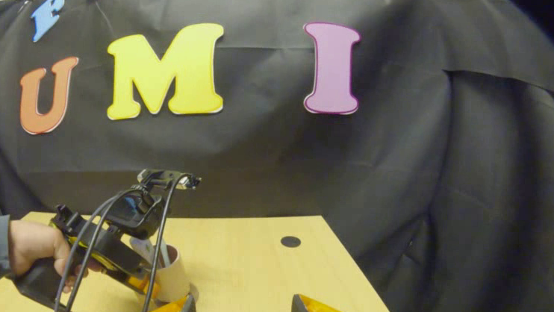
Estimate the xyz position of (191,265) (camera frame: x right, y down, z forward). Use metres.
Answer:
(-0.187, 0.270, 0.450)

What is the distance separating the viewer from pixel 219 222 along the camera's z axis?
667 mm

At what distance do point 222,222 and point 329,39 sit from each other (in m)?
0.67

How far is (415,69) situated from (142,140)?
2.773 feet

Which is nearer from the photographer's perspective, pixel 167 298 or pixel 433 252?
pixel 167 298

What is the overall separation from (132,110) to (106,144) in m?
0.15

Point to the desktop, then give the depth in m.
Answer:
(244, 272), 0.444 m

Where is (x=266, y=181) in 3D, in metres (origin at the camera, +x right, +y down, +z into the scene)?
(-0.029, 0.084, 0.683)

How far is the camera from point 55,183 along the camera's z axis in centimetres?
57.9

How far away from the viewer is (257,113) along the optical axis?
62.3 centimetres

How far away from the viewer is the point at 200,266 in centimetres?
44.6

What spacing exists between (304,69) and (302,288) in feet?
1.92

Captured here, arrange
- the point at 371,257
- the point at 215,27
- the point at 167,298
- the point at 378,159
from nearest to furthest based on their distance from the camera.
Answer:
the point at 167,298 → the point at 215,27 → the point at 378,159 → the point at 371,257

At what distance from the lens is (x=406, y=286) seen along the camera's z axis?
698 millimetres

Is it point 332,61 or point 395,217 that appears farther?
point 395,217

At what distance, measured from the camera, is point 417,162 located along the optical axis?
66.1 cm

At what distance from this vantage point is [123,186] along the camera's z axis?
0.63 metres

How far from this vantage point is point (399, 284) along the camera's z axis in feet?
2.41
